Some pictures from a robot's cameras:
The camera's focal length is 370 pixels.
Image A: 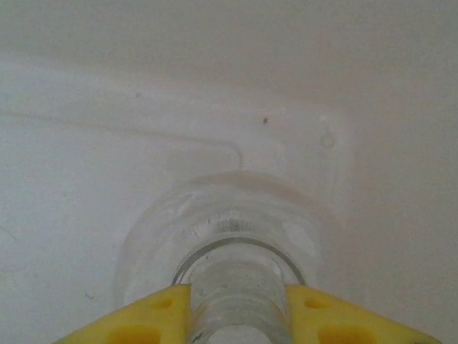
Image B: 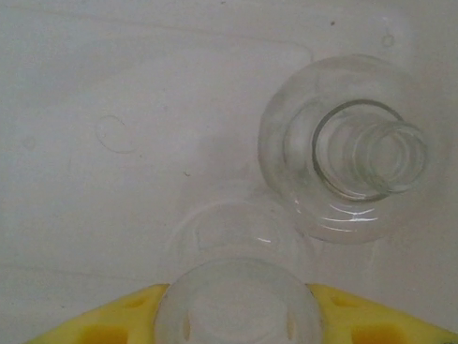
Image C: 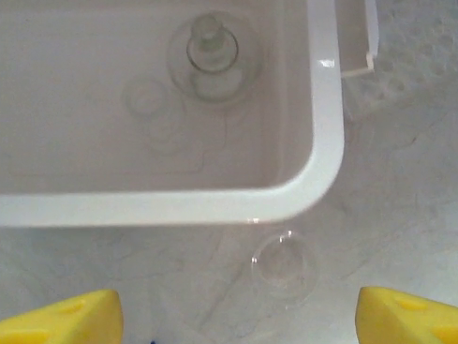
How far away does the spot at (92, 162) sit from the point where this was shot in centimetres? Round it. 33 centimeters
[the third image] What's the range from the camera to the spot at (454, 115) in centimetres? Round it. 32 centimeters
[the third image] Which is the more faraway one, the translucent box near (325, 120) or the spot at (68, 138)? the spot at (68, 138)
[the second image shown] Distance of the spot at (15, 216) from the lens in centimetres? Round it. 20 centimeters
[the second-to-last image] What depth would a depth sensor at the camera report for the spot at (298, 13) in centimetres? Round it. 19 centimeters
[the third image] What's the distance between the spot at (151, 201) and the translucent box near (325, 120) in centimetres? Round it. 8 centimeters
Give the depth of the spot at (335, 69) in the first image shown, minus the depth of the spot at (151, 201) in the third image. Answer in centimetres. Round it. 3 centimeters
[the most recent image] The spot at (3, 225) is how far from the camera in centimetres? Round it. 15 centimeters
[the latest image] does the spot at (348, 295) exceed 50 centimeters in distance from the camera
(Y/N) N
